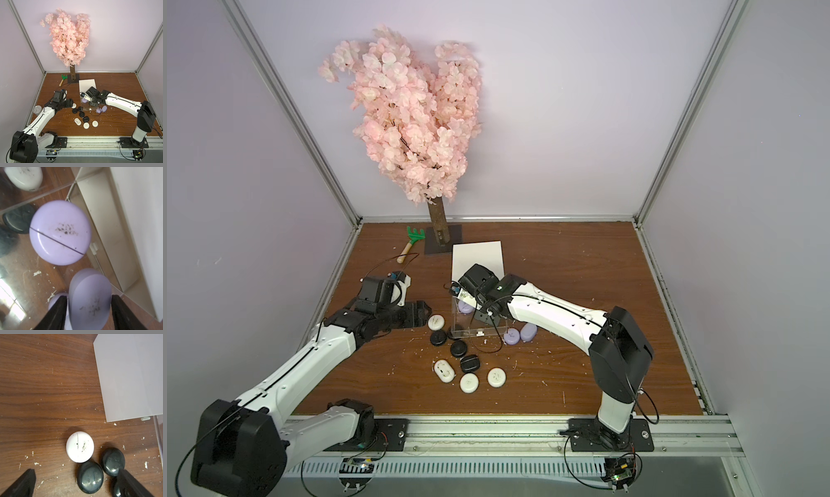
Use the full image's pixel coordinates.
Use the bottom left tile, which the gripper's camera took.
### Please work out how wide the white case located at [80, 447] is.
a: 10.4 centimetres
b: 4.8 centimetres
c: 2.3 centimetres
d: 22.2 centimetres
b

